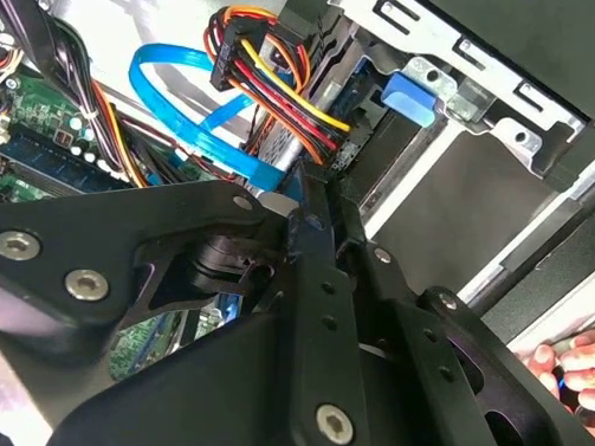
**Question:** Depth of the surface at column 331, row 49 from the viewer? Roughly is fine.
**Answer:** 19 cm

**Question:** Report the depth value at the surface at column 71, row 36. Roughly is fine.
**Answer:** 22 cm

**Question:** Estimate depth: the surface at column 314, row 129. Roughly is fine.
**Answer:** 15 cm

**Question:** the surface at column 112, row 156 vs the surface at column 336, row 193, which is further away
**Answer:** the surface at column 112, row 156

**Question:** What's the camera's distance to the surface at column 479, row 143? Roughly is fine.
**Answer:** 24 cm

**Question:** What distance is there between the surface at column 336, row 193 and the surface at column 331, row 49? Roughly is fine.
**Answer:** 8 cm

